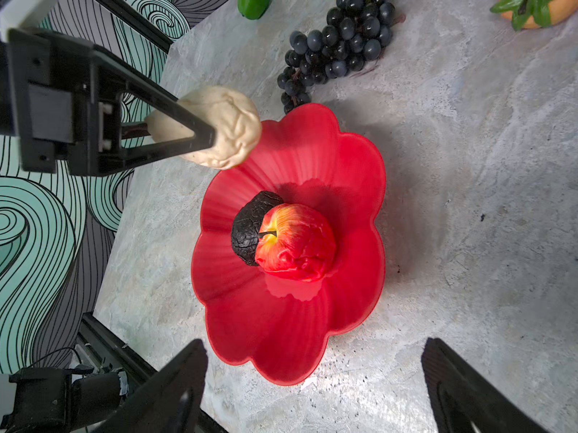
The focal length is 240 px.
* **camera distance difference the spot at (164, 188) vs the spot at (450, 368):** 46 centimetres
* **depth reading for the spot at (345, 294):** 20 centimetres
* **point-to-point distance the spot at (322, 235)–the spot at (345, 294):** 5 centimetres
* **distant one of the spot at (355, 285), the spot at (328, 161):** the spot at (328, 161)
